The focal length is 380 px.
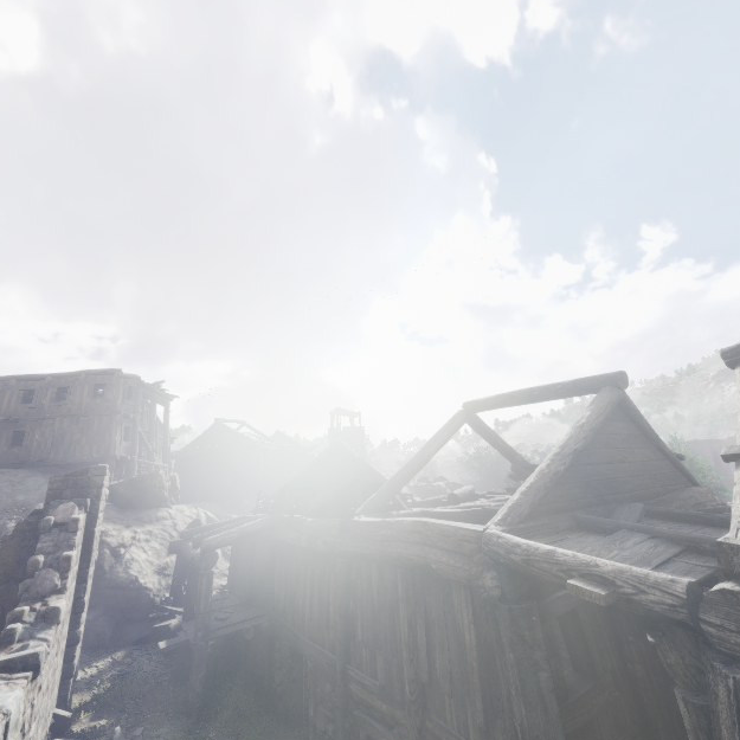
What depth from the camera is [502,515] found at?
6038 mm

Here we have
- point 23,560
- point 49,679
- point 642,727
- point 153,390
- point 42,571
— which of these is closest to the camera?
point 642,727

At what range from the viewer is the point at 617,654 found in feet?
19.7

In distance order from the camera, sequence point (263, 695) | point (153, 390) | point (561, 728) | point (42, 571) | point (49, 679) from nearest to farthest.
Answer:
point (561, 728), point (49, 679), point (42, 571), point (263, 695), point (153, 390)

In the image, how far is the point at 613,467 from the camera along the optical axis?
26.5 ft

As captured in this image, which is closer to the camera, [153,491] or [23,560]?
[23,560]

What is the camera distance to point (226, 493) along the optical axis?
1363 inches

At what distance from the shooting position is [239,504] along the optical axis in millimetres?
34043

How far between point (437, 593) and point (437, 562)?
533 mm

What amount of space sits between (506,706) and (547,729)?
0.59 meters

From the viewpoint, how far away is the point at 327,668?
8767 millimetres

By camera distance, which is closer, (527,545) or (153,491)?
(527,545)

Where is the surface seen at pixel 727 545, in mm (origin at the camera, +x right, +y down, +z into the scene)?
(3418, 1685, 3635)

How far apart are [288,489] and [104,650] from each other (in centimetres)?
944

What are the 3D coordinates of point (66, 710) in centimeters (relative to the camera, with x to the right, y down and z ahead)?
(-764, 863, 959)

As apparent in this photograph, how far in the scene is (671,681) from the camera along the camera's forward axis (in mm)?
6554

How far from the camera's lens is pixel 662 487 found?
910 centimetres

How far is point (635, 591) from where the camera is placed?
13.0 feet

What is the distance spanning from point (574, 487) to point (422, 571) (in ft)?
10.7

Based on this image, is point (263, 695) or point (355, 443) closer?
point (263, 695)

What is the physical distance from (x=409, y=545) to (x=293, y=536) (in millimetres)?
5596

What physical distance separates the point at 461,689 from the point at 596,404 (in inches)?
231

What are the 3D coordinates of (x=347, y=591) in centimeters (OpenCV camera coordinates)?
(-51, 506, 864)
